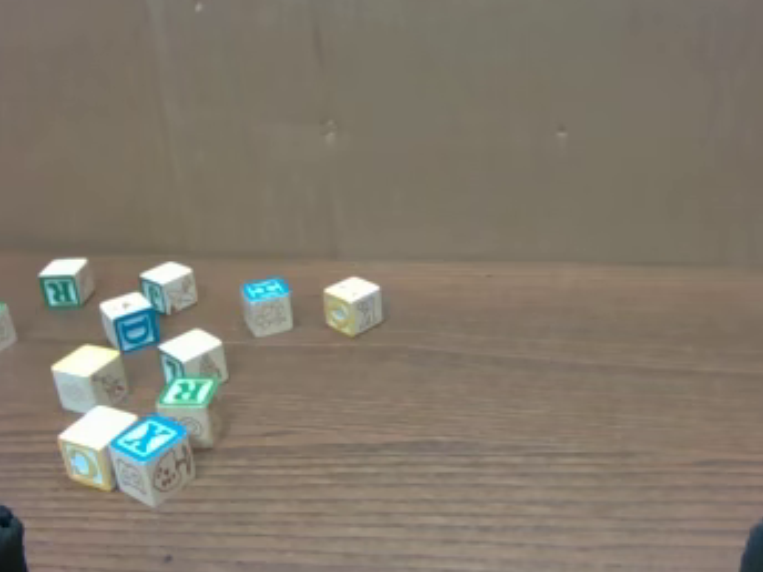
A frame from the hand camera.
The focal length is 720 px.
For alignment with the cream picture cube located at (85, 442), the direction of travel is left.
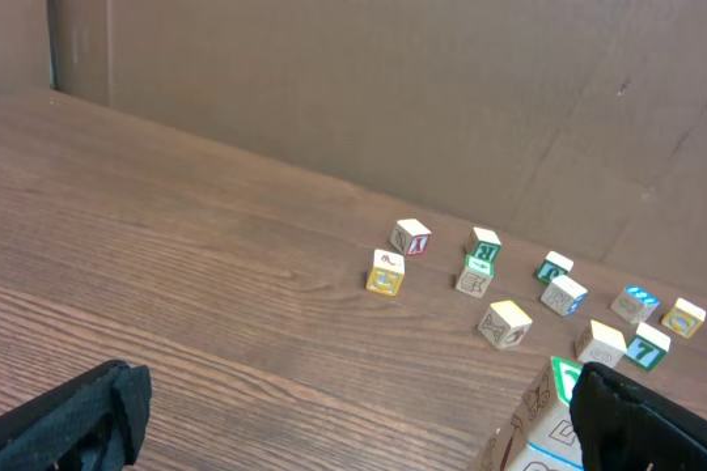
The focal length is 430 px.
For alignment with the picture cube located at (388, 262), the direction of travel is right.
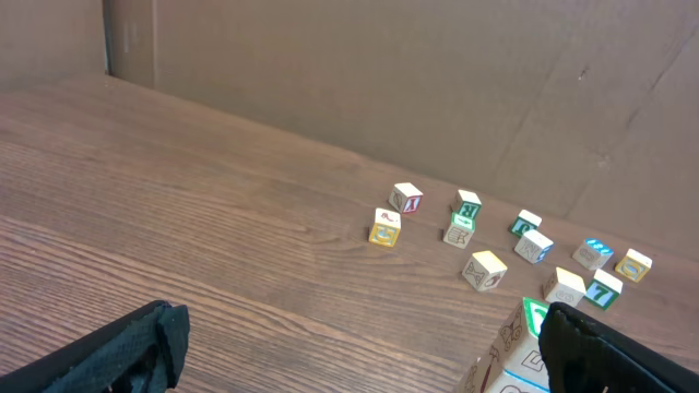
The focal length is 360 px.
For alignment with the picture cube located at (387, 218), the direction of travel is right.
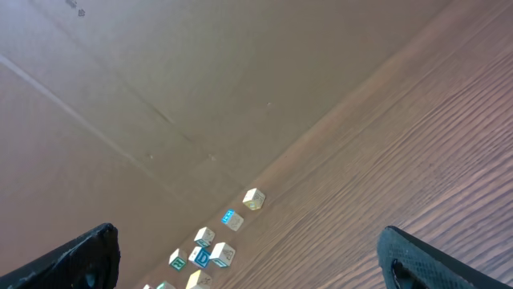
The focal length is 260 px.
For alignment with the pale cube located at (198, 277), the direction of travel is left.
